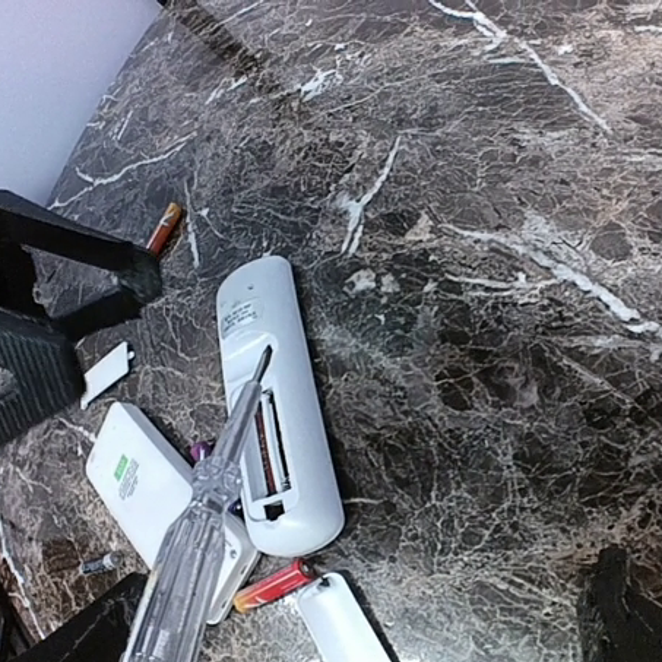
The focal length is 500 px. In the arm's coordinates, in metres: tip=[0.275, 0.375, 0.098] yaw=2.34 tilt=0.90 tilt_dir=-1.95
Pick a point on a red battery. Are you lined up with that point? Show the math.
Red battery: pixel (298, 573)
Where the gripper would land if lowered vertically: (479, 568)
Offset right in the image: about -0.074 m
Offset up in the image: about -0.003 m
Image right, in the arm's axes = (cos(yaw), sin(yaw)) = (cos(2.34), sin(2.34)) = (-0.696, 0.718)
Image up, in the arm's axes = (-sin(yaw), cos(yaw)) = (-0.718, -0.696)
Move = offset right * image right + offset up * image up = -0.074 * (-0.696, 0.718) + (-0.003) * (-0.718, -0.696) = (0.054, -0.051) m
Target = tip + move = (0.275, 0.375) + (0.054, -0.051) = (0.329, 0.324) m
Length of the move = sqrt(0.054^2 + (-0.051)^2) = 0.074 m
Lined up (within 0.02 m)? 0.074 >= 0.02, so no
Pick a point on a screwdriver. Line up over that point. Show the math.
Screwdriver: pixel (162, 651)
Where the gripper would land if lowered vertically: (479, 568)
Offset right in the image: about -0.026 m
Offset up in the image: about -0.008 m
Image right, in the arm's axes = (cos(yaw), sin(yaw)) = (cos(2.34), sin(2.34)) = (-0.696, 0.718)
Image up, in the arm's axes = (-sin(yaw), cos(yaw)) = (-0.718, -0.696)
Move = offset right * image right + offset up * image up = -0.026 * (-0.696, 0.718) + (-0.008) * (-0.718, -0.696) = (0.024, -0.013) m
Target = tip + move = (0.275, 0.375) + (0.024, -0.013) = (0.299, 0.362) m
Length of the move = sqrt(0.024^2 + (-0.013)^2) = 0.027 m
Lined up before moving (within 0.02 m)? 0.027 >= 0.02, so no
